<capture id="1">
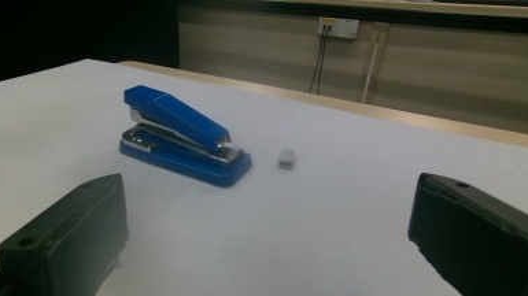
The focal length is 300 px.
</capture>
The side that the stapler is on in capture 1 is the left.
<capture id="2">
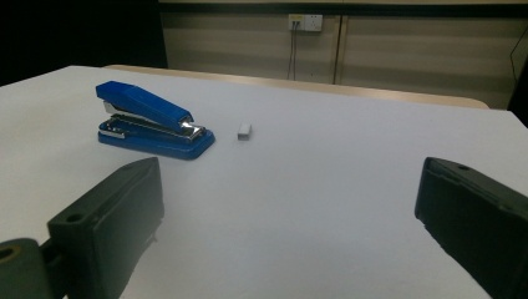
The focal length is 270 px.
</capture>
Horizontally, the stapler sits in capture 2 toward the left.
